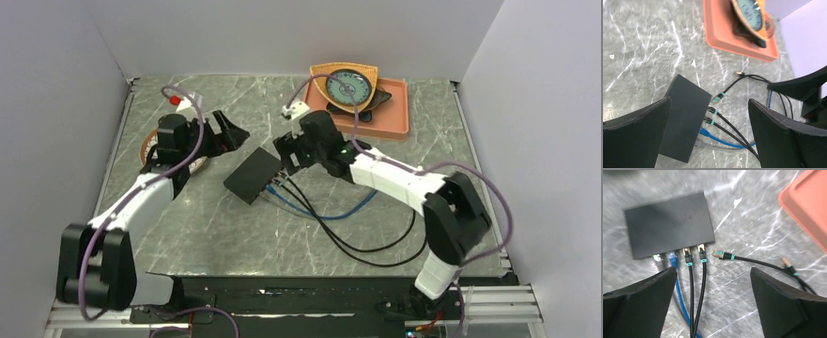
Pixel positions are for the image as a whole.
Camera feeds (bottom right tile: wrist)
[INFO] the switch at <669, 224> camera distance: 10.2 in.
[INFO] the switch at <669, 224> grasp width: 3.8 in.
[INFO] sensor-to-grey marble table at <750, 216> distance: 11.2 in.
